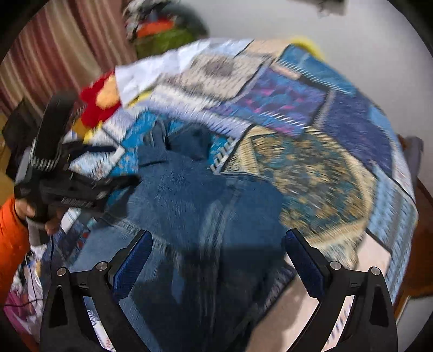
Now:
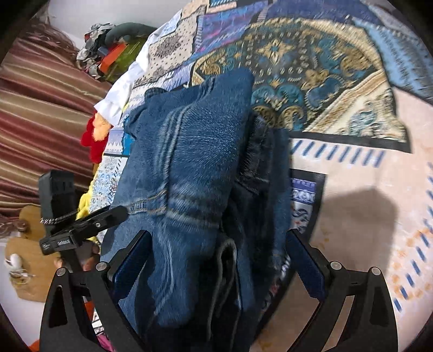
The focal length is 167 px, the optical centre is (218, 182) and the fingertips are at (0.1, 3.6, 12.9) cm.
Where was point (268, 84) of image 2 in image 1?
[298, 198]
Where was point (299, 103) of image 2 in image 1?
[307, 222]
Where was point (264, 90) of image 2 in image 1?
[293, 201]
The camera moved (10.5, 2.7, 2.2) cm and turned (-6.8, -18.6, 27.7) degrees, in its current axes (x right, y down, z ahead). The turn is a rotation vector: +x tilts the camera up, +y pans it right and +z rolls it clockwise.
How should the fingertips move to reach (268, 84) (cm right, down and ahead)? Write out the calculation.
Match in image 1: (298, 198)
Lens distortion: large, but it has little effect on this depth
With the camera's turn undone = (298, 198) rotated by (6.8, 18.6, -27.7) degrees = (372, 115)
Parallax in x = 372 − 268 = 104 px
Pixels from centre = 372 − 218 = 154 px
Depth = (focal length × move right − pixels from centre × move ahead) / parallax = (167 × 10.5 − 154 × 2.2) / 104 = (1753.5 − 338.8) / 104 = 1414.7 / 104 = 13.6 cm
Right of the camera ≈ 4.9 cm
Down from the camera ≈ -9.5 cm
From the fingertips = (right, down, depth) − fingertips = (4.9, -9.5, 13.6) − (0.1, 3.6, 12.9) = (4.8, -13.1, 0.7) cm
Between the fingers? no
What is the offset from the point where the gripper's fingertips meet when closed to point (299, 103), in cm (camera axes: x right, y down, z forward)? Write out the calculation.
Match in image 1: (307, 222)
Lens distortion: too large to triangulate
Depth ≈ 11.8 cm
Right of the camera ≈ 7.0 cm
Down from the camera ≈ -6.7 cm
From the fingertips = (right, down, depth) − fingertips = (7.0, -6.7, 11.8) − (0.1, 3.6, 12.9) = (6.9, -10.3, -1.1) cm
Between the fingers? no
